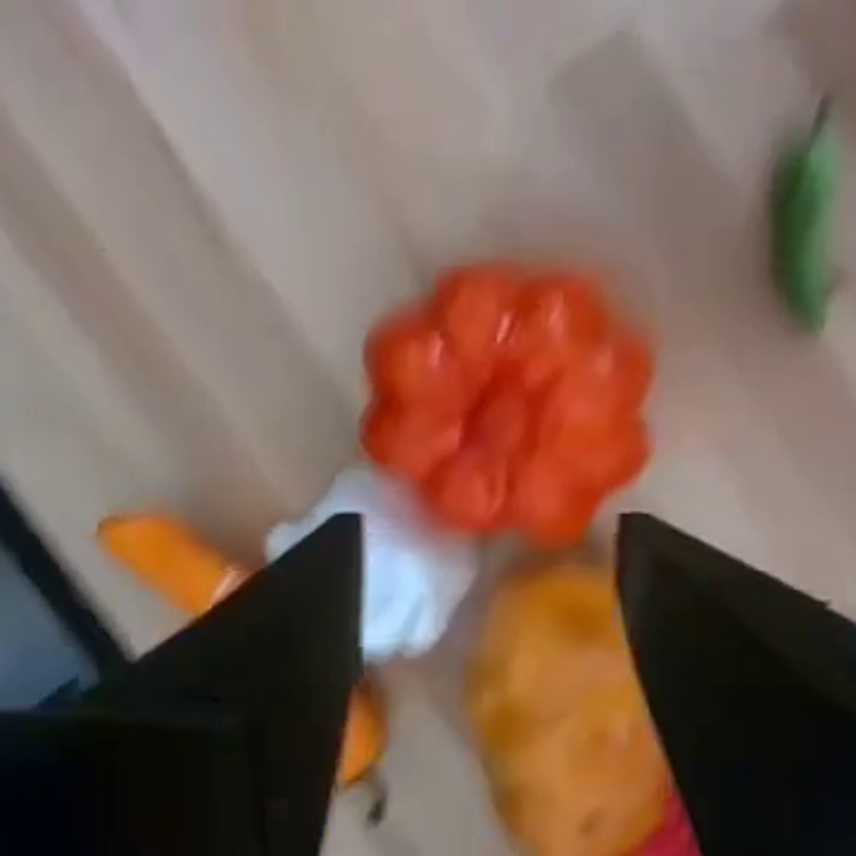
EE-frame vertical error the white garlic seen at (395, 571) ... 6.3 cm down.
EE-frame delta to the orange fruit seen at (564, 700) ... 2.5 cm to the right; 9.1 cm down; 7.7 cm forward.
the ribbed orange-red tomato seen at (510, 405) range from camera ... 19.3 cm.
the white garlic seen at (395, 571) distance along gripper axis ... 9.8 cm.
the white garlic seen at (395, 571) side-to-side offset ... 2.2 cm to the left.
